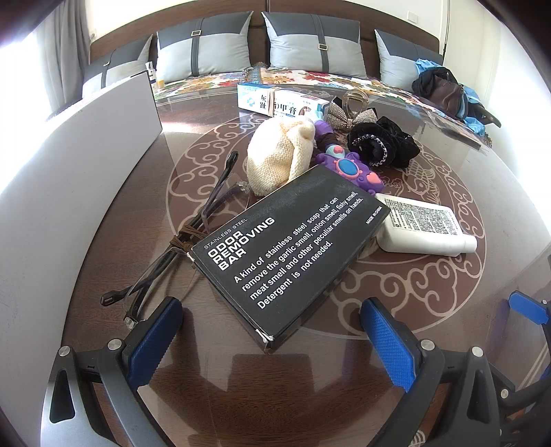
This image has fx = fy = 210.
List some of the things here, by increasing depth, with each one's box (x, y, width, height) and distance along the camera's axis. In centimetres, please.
- black box: [190, 165, 199, 185], 9.2 cm
- cream knitted pouch: [247, 116, 68, 80], 12.4 cm
- white plastic bottle: [375, 194, 102, 63], 12.7 cm
- black scrunchie: [348, 117, 72, 51], 15.2 cm
- purple toy: [315, 152, 69, 43], 15.8 cm
- eyeglasses: [100, 151, 150, 178], 16.8 cm
- white blue box: [237, 83, 93, 34], 24.0 cm
- white plastic bottle: [145, 62, 14, 32], 71.2 cm

